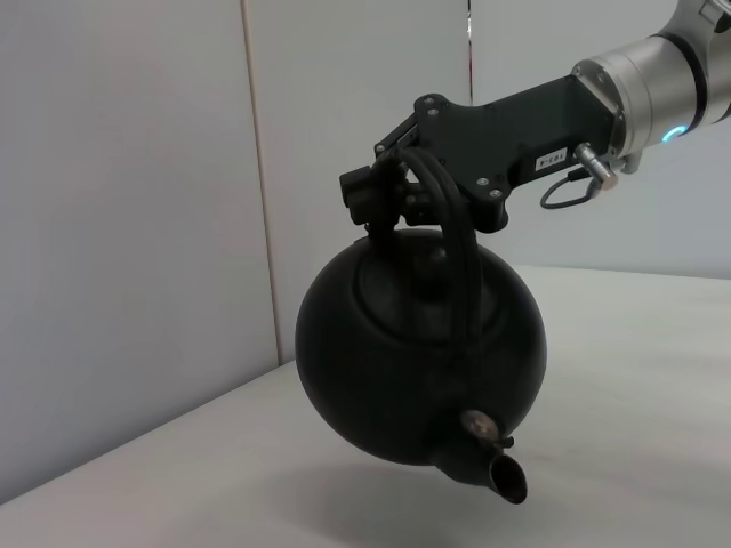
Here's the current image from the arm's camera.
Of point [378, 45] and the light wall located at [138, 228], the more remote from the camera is point [378, 45].
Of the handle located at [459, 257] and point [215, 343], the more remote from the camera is point [215, 343].
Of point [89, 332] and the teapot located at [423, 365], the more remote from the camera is point [89, 332].
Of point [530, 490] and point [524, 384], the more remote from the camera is point [530, 490].
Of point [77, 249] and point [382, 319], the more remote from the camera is point [77, 249].
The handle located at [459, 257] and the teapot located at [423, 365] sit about 4.9 centimeters from each other.
